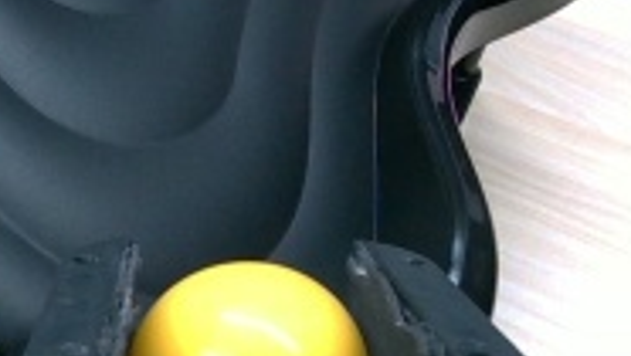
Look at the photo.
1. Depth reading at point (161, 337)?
8.7 cm.
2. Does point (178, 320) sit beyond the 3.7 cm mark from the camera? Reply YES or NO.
YES.
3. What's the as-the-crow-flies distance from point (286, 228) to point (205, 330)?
7.5 cm.
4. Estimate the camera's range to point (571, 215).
32.0 cm.
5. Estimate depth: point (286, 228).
16.1 cm.
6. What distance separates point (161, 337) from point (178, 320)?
0.3 cm.
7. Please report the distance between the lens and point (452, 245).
14.0 cm.
